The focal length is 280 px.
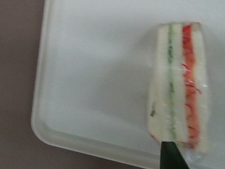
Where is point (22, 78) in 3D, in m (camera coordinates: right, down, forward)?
(-0.124, -0.009, 0.376)

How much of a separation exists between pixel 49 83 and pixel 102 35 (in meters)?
0.100

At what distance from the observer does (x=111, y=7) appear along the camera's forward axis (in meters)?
0.325

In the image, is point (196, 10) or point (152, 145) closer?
point (196, 10)

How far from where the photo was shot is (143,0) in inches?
12.50

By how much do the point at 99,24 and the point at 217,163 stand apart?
248mm

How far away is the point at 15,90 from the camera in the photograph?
384 millimetres

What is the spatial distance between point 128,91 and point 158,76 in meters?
0.075

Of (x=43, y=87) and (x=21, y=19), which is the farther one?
(x=43, y=87)

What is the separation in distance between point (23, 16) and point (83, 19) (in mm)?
78

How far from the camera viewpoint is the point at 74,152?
41.4 cm

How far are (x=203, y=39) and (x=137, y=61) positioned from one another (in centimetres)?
8.4

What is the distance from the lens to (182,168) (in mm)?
122

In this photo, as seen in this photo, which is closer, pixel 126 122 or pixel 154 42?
pixel 154 42

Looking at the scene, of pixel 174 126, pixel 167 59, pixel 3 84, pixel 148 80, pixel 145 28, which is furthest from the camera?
pixel 3 84

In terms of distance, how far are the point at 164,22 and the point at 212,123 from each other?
5.86 inches

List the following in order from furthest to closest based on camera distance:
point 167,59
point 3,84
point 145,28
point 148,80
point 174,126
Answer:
point 3,84 → point 148,80 → point 145,28 → point 167,59 → point 174,126

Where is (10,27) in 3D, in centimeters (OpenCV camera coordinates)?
(-13.3, -7.4, 34.8)

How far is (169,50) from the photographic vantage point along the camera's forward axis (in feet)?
0.998

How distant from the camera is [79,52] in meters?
0.351

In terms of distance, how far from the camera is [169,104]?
28.6cm

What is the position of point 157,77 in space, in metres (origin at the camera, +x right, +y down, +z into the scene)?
(0.048, -0.009, 0.299)

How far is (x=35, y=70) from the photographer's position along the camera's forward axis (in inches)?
14.52
